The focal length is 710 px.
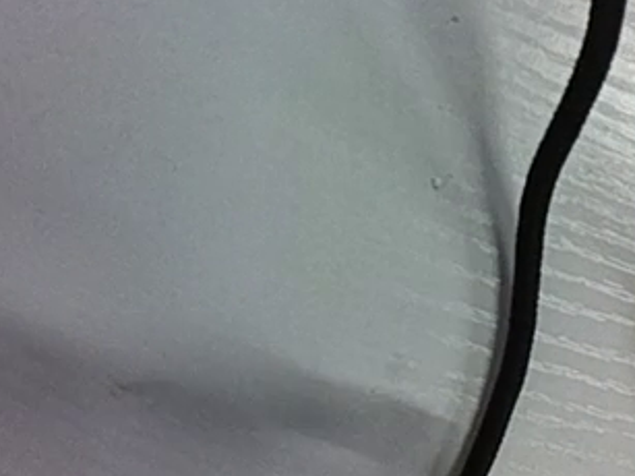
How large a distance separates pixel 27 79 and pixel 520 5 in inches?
3.07

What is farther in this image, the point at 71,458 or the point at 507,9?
the point at 71,458

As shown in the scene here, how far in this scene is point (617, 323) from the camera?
4.29 inches

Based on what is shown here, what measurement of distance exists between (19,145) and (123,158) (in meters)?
0.02

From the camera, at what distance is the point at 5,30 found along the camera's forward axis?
104 mm

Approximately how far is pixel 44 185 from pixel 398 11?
2.47 inches

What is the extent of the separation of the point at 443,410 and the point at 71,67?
8.2 centimetres

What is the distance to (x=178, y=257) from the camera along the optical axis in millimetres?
111

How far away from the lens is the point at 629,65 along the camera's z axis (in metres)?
0.10

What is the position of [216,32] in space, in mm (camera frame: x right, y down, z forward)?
(-15, -30, 102)

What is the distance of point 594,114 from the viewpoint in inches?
3.96

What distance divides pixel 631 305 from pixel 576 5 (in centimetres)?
5.0

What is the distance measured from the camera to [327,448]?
11.8 centimetres

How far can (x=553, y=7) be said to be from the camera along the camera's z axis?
0.319 feet

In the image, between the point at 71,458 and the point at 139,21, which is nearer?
the point at 139,21

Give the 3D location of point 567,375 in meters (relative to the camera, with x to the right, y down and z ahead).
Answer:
(0.041, 0.024, 0.112)

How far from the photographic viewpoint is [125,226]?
11.0cm

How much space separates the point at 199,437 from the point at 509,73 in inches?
3.12

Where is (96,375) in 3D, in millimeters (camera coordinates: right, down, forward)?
(-38, 24, 117)

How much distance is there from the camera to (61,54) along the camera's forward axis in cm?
10.4
